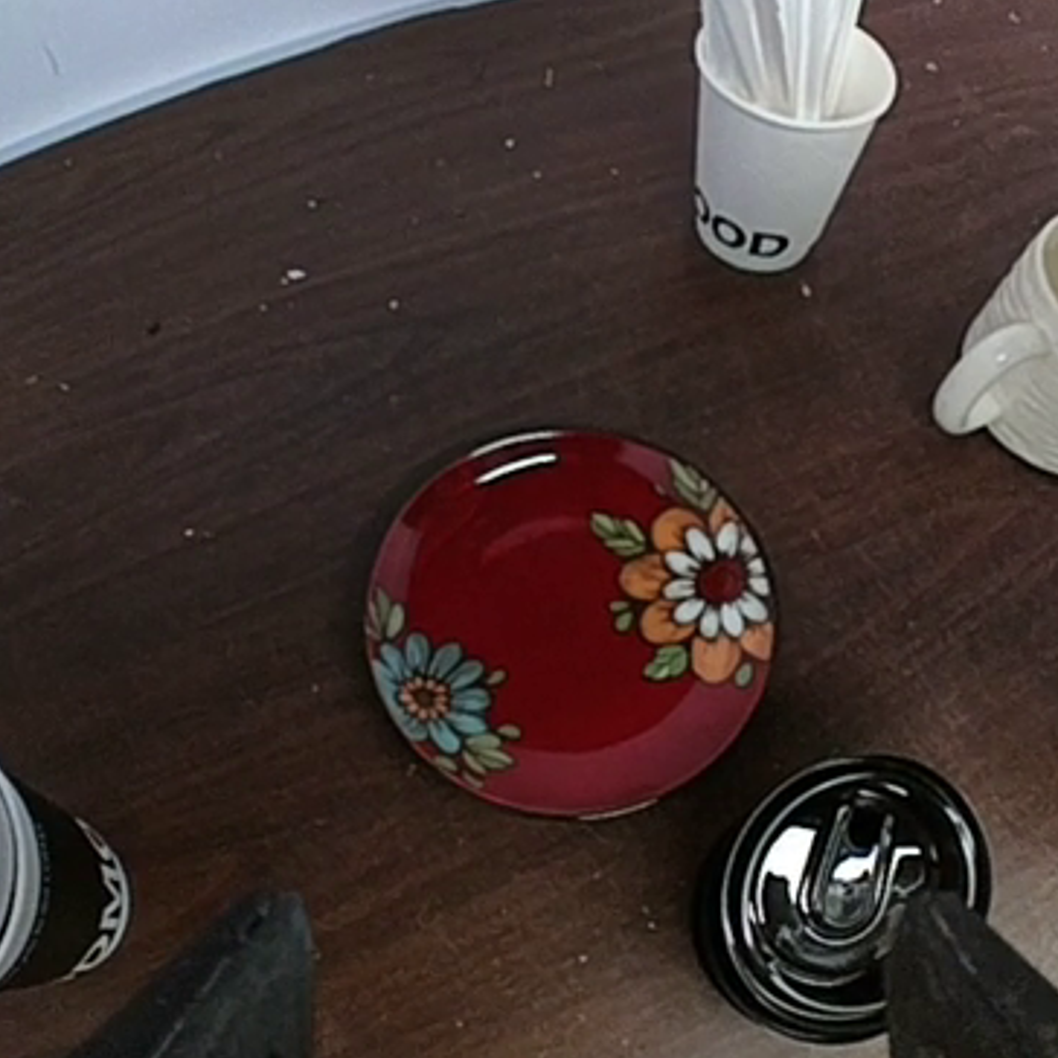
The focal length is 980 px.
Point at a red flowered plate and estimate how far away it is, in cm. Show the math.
Pixel: (571, 597)
Edge pixels: (367, 624), (774, 624)
Size in pixels = 774 - 367 = 407 px
Real size: about 15.5 cm
Distance = focal length * real size / size in pixels = 980 * 15.5 / 407 = 37.3 cm
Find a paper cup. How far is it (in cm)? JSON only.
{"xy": [771, 170], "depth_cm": 40.5}
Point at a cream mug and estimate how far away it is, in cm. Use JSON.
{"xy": [1053, 388], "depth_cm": 38.6}
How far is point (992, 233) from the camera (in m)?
0.501
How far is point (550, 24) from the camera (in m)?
0.573
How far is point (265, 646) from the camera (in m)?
0.370
